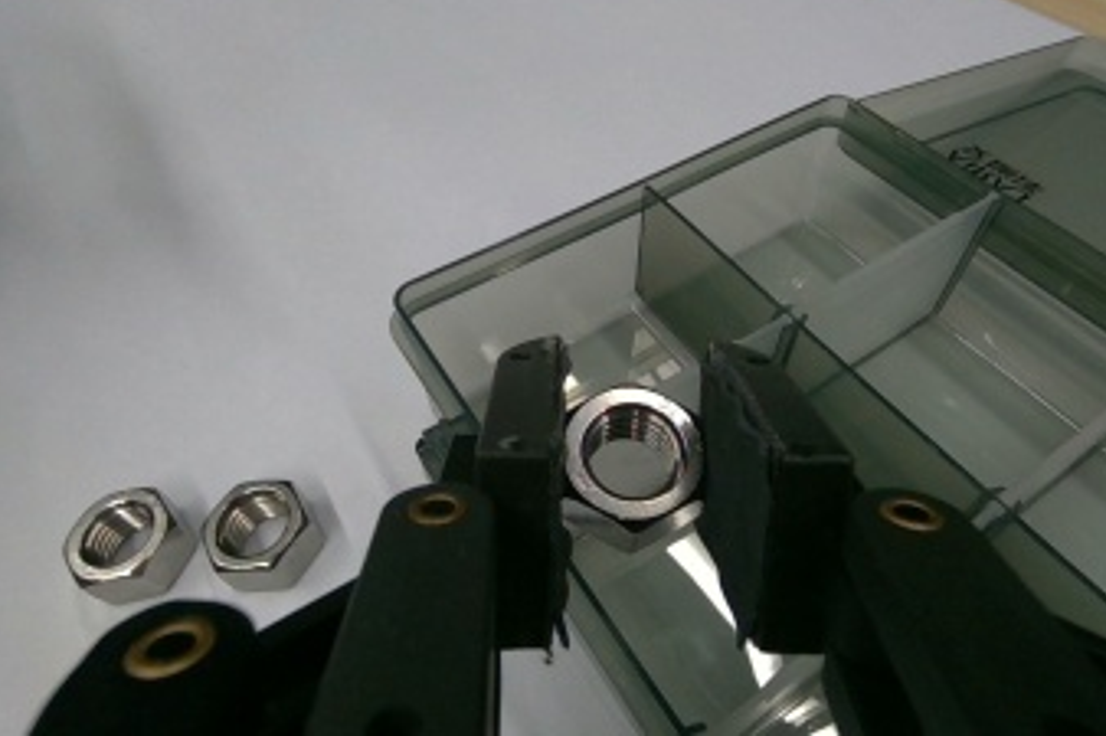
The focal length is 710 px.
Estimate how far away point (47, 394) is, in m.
0.187
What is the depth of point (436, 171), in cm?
23.3
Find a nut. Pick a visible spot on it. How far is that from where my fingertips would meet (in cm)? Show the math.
Where the fingertips would meet: at (617, 397), depth ≈ 11.2 cm
Nut: at (132, 547), depth ≈ 15.3 cm
Ahead = object depth - fingertip depth = 15.3 - 11.2 = 4.1 cm
Right of the fingertips ≈ -10.2 cm
Down from the fingertips ≈ 3.6 cm
Distance = √(ahead² + right² + down²) = √(4.1² + (-10.2)² + 3.6²) = 11.6 cm
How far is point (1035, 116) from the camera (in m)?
0.222
